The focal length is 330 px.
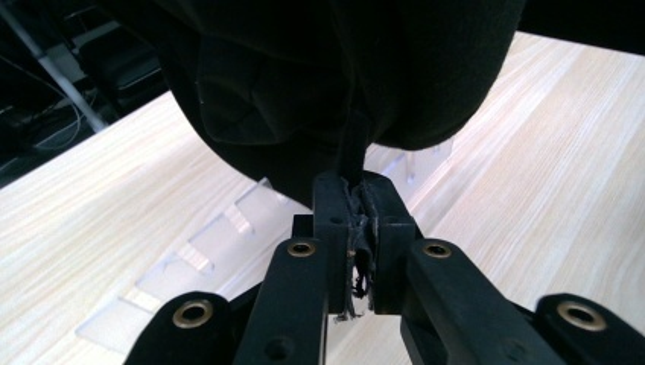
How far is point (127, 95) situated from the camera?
100.7 cm

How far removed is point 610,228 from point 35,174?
1.915 feet

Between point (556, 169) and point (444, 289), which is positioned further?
point (556, 169)

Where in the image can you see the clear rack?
(221, 234)

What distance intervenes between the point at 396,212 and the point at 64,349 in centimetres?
29.7

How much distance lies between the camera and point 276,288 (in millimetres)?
62

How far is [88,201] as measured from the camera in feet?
1.148

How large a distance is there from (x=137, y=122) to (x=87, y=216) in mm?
150

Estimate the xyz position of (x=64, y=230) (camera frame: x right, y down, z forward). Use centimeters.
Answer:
(-25.9, 4.8, 32.8)

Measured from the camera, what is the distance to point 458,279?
65mm

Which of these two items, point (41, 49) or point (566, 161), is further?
point (41, 49)

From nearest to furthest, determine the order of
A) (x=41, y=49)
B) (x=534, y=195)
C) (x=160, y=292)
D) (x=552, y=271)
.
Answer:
1. (x=160, y=292)
2. (x=552, y=271)
3. (x=534, y=195)
4. (x=41, y=49)

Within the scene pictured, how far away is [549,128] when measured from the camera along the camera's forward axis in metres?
0.320

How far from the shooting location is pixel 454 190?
0.954ft

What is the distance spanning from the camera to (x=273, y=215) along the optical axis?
263mm

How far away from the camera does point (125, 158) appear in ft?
1.270

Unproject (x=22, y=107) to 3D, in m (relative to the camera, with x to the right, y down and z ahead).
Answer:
(-1.401, -0.353, 1.527)

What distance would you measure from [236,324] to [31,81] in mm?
1969
